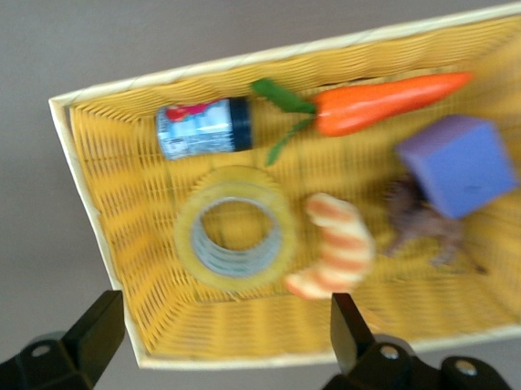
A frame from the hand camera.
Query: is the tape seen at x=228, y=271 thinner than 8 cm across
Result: No
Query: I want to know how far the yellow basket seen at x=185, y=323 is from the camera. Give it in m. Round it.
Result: Approximately 0.39 m.
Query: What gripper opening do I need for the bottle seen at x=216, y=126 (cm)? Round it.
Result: It's about 4 cm across.
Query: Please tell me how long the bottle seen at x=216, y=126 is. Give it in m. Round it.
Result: Roughly 0.08 m at its longest.
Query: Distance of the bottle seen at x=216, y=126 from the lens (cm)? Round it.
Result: I'd say 29 cm.
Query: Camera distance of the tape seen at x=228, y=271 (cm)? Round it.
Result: About 34 cm from the camera.
